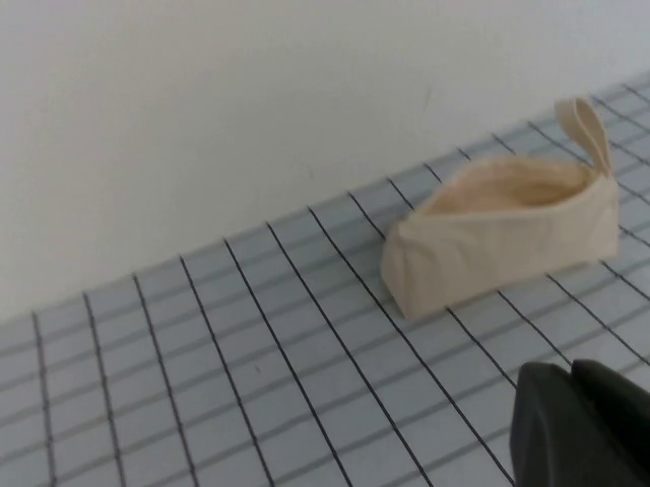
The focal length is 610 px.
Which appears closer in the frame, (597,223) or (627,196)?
(597,223)

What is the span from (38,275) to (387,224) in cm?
34.7

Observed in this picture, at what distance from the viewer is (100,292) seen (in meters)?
0.622

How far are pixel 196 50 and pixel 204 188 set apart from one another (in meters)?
0.139

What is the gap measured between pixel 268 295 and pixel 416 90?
0.270m

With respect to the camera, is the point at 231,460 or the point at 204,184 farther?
the point at 204,184

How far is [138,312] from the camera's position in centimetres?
59.3

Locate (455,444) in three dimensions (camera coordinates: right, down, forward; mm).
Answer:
(97, 140, 445)

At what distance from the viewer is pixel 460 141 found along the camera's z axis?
2.362 ft

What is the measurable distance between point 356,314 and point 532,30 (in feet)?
1.232

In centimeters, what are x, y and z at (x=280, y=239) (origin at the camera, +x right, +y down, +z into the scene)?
(-4.3, -1.3, 64.6)

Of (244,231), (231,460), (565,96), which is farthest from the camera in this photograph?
(565,96)

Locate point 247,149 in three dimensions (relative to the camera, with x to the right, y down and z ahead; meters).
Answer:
(-0.073, -0.101, 0.606)

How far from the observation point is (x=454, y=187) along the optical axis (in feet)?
1.707

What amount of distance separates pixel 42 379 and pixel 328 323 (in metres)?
0.257

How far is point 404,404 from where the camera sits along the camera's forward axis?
0.476 m

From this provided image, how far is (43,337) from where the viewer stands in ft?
1.919

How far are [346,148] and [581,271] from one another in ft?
0.865

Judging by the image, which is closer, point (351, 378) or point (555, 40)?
point (351, 378)

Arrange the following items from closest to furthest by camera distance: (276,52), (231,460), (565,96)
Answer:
(231,460) < (276,52) < (565,96)

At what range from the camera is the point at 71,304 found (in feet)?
2.011

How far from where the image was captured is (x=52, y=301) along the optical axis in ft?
2.019

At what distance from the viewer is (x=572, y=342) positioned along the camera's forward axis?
49.8cm
